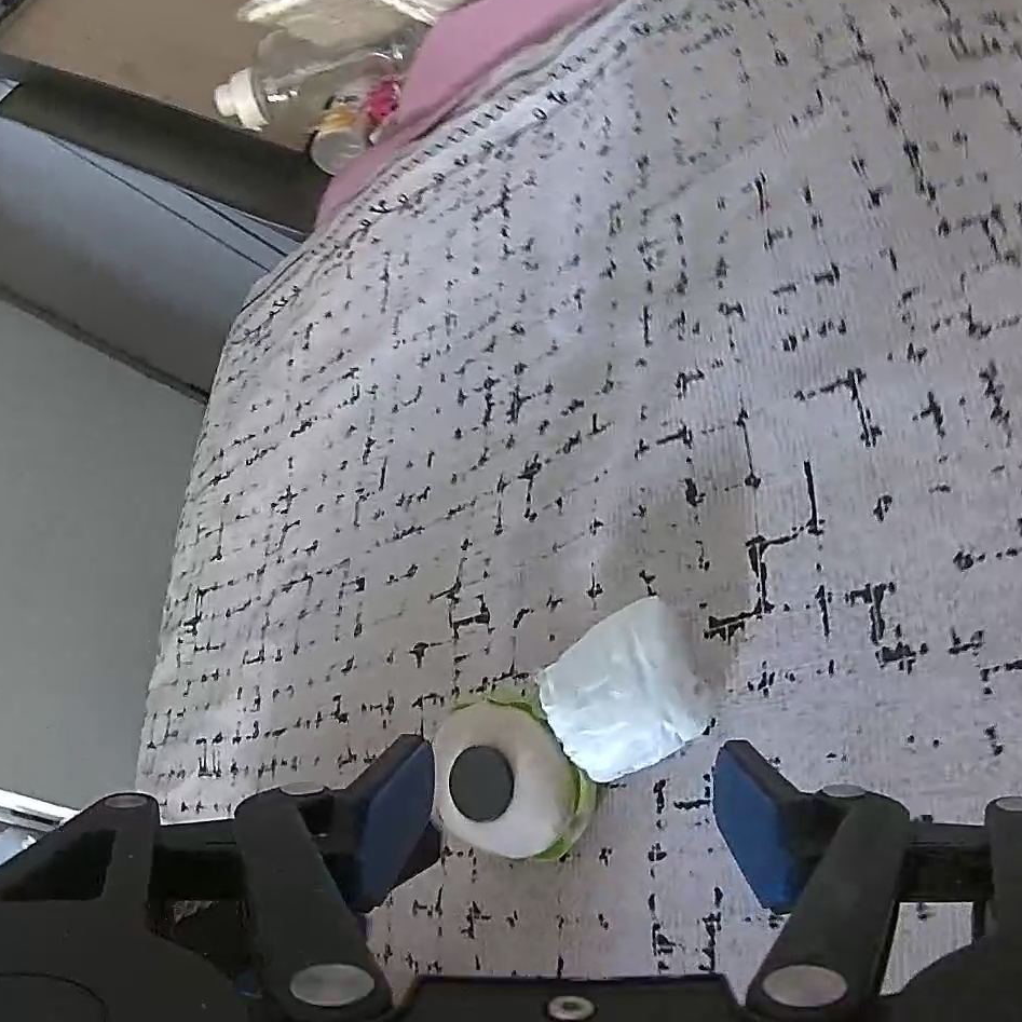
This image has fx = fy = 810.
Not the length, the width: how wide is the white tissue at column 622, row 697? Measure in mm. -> Roughly 43 mm
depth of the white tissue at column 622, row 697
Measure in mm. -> Roughly 216 mm
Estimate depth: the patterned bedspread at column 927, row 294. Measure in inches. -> Roughly 8.5 in
